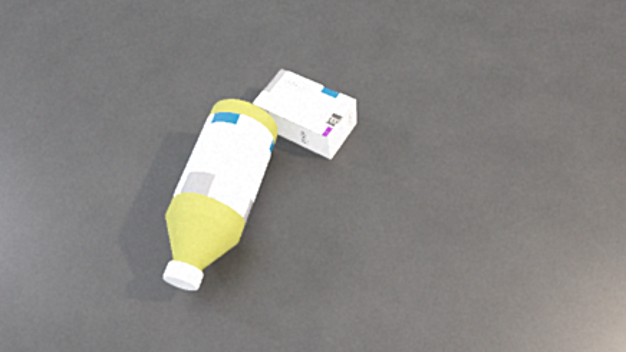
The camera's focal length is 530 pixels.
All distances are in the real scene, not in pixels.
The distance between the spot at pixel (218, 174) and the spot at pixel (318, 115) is 11.9 cm.
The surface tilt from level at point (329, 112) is 0 deg.
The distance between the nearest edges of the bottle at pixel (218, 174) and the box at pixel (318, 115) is 1.1 cm.
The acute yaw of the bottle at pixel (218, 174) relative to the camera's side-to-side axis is 75 deg.
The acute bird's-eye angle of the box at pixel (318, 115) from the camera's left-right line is 32 deg.
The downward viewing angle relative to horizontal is 58 deg.
